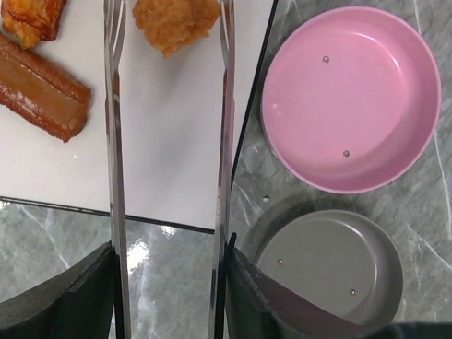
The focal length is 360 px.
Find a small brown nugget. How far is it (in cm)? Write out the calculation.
Pixel: (175, 16)
Endpoints: (135, 22), (216, 22)
Size in pixels = 216 − 135 = 81 px
Actual size ≈ 4.3 cm
Distance = focal length × actual size / size in pixels = 360 × 4.3 / 81 = 19.1 cm
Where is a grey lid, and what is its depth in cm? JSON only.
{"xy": [329, 263], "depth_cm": 28.1}
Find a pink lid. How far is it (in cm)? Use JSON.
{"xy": [350, 97], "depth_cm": 24.2}
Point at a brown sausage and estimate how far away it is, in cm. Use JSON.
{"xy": [20, 76], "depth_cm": 19.3}
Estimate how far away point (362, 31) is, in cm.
22.8
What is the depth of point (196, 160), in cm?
23.2
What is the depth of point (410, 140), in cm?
23.3
